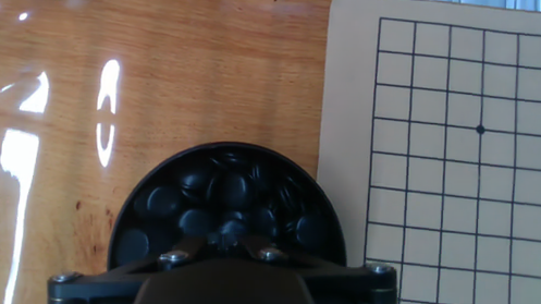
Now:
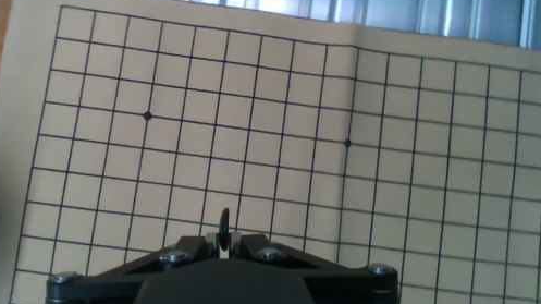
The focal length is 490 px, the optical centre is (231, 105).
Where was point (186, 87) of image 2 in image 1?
[516, 98]
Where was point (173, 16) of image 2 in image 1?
[493, 24]
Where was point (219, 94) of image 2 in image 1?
out of view
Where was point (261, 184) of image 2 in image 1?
out of view
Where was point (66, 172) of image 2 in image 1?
[406, 191]
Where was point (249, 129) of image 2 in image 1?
out of view
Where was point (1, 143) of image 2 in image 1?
[334, 162]
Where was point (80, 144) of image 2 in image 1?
[415, 161]
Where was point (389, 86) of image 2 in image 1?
out of view
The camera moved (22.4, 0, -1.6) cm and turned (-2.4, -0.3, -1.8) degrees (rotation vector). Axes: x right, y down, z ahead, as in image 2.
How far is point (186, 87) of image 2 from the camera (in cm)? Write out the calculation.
In image 1: (516, 98)
Lens distortion: small
Without the rotation = (516, 98) rotated by (2.4, 0.3, 1.8) degrees = (520, 86)
Disparity in x = 520 - 186 = 334 px
Pixels from centre = 520 - 231 = 289 px
Depth = (focal length · move right - pixels from centre · move ahead) / disparity = (490 · 22.4 - 289 · (-1.6)) / 334 = (10976 - (-462.4)) / 334 = 11438.4 / 334 = 34.2 cm
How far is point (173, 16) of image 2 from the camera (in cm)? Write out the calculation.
In image 1: (493, 24)
Lens distortion: small
Without the rotation = (493, 24) rotated by (2.4, 0.3, 1.8) degrees = (501, 11)
Disparity in x = 501 - 173 = 328 px
Pixels from centre = 501 - 231 = 270 px
Depth = (focal length · move right - pixels from centre · move ahead) / disparity = (490 · 22.4 - 270 · (-1.6)) / 328 = (10976 - (-432)) / 328 = 11408 / 328 = 34.8 cm
